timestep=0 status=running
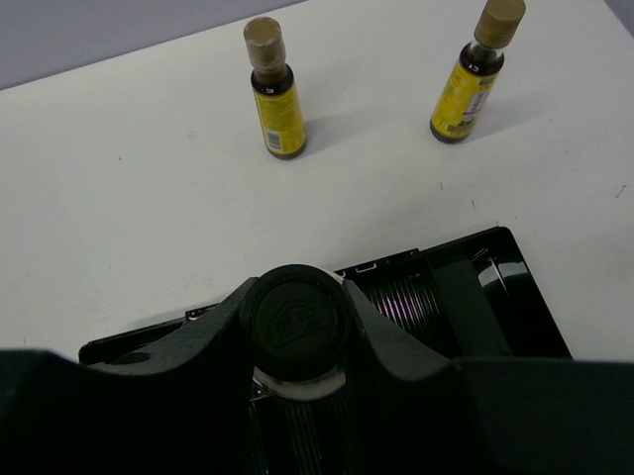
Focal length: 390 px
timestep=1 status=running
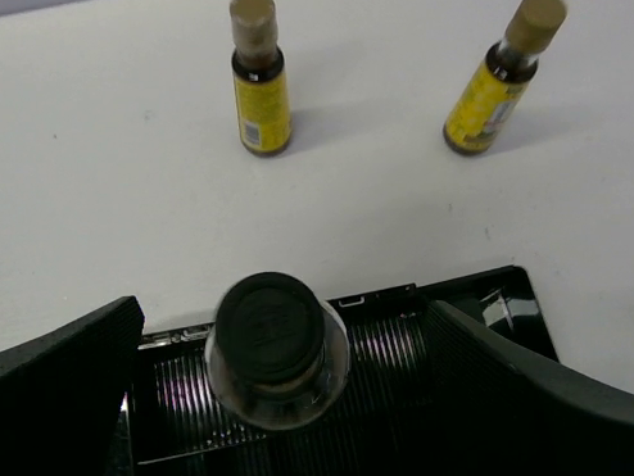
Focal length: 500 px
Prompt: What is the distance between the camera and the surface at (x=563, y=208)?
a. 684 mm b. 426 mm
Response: b

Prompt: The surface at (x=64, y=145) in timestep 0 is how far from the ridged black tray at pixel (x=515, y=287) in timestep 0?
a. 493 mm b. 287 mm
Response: a

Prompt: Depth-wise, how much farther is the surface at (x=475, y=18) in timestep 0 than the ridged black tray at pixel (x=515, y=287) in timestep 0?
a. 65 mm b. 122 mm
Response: b

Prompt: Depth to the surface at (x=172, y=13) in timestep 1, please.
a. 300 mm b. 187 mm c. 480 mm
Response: c

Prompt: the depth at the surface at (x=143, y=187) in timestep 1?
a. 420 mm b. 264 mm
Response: a

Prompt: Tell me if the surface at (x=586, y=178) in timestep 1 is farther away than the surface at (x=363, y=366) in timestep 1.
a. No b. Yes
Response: b

